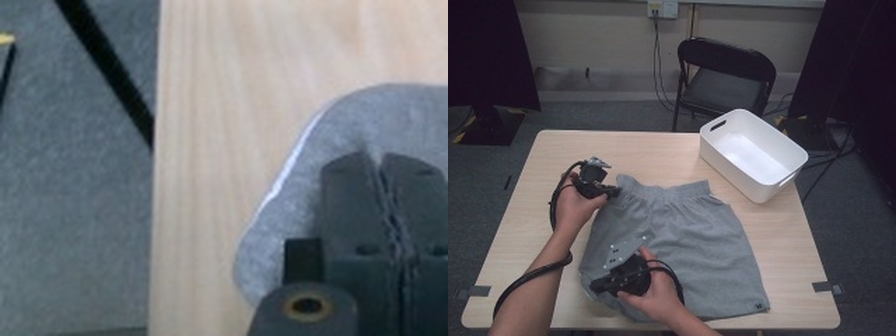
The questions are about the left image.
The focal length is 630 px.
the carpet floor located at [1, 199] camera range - 119 centimetres
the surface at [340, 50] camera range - 21 centimetres
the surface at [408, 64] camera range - 20 centimetres
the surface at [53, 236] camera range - 110 centimetres
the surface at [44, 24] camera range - 148 centimetres
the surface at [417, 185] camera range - 10 centimetres
